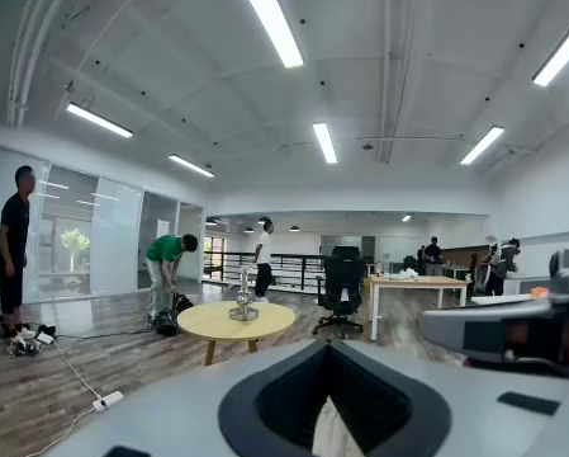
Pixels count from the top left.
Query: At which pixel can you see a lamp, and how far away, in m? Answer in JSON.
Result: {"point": [245, 298], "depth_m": 0.9}
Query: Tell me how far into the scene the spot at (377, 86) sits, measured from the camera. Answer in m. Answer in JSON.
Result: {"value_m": 2.5}
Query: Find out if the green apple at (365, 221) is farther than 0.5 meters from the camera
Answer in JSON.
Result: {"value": null}
